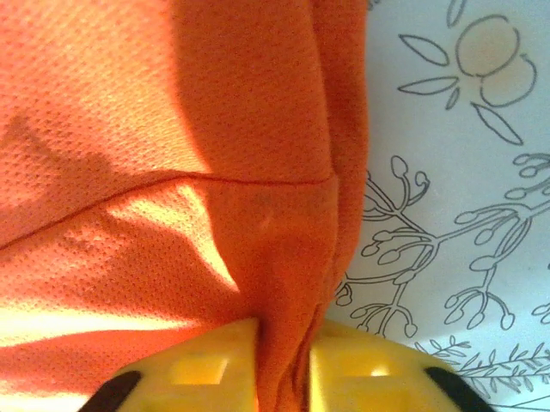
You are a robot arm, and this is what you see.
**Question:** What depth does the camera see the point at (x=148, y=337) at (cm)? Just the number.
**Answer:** 9.3

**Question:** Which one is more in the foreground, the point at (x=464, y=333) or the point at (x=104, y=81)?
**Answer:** point at (x=104, y=81)

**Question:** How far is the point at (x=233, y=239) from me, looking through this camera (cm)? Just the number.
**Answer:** 7.8

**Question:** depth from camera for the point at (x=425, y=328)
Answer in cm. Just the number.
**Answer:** 8.8

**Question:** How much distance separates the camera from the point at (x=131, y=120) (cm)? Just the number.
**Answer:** 6.8

